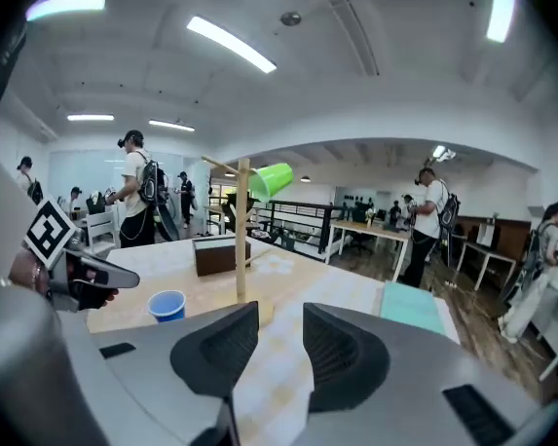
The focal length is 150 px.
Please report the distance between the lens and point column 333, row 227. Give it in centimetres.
231.6 centimetres.
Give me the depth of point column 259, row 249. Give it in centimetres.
76.0 centimetres.
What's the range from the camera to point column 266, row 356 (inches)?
7.9 inches.
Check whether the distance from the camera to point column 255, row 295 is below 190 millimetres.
No.
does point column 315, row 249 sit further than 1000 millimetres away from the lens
Yes.
